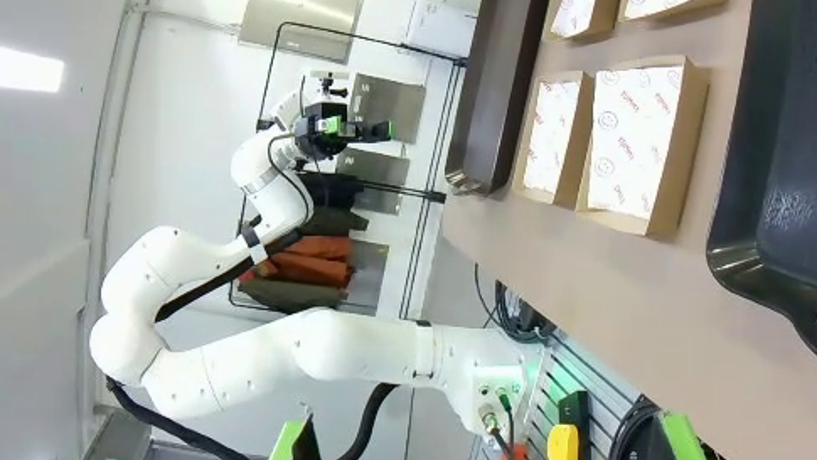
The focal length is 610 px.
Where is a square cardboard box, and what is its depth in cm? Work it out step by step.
Pixel: (555, 145)
Endpoints: (542, 202), (568, 74)
Size in pixels = sqrt((568 - 542)^2 + (202 - 74)^2) = 131 px
Real size ≈ 15.0 cm
Depth = focal length * real size / size in pixels = 610 * 15.0 / 131 = 69.8 cm
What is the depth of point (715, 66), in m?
0.441
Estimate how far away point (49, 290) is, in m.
3.205
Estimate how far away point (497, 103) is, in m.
0.937
